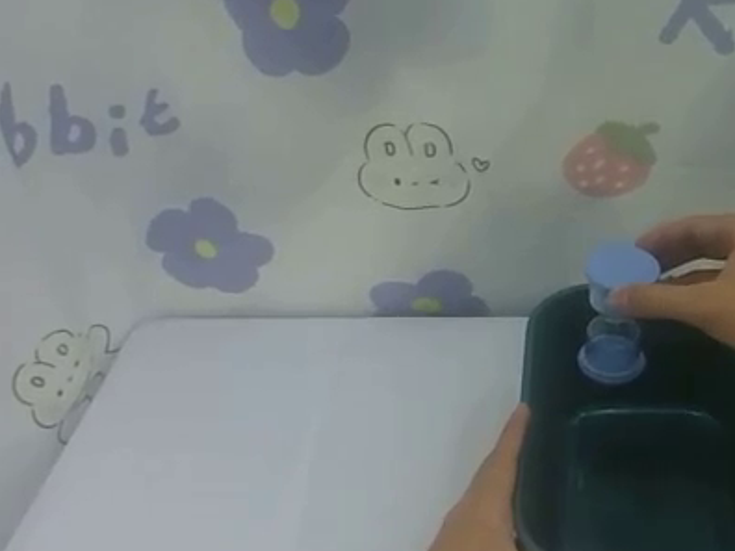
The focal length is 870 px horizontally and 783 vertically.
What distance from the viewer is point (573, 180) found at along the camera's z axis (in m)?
0.674

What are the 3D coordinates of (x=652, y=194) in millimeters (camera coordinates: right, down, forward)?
(227, -72, 672)

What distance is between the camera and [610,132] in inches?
25.15

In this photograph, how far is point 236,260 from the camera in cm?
81.3

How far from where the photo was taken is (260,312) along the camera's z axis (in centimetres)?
86.9

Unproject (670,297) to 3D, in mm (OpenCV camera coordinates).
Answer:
(160, 13, 443)

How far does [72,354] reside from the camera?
78.0 cm

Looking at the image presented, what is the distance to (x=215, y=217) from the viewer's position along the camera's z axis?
0.788m

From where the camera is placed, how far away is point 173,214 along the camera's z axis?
2.610ft

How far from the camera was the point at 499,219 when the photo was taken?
2.352 feet

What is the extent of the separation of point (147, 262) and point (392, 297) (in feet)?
0.740

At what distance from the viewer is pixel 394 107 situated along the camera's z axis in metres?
0.658

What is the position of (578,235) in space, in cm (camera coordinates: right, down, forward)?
(17.9, -3.8, 71.9)
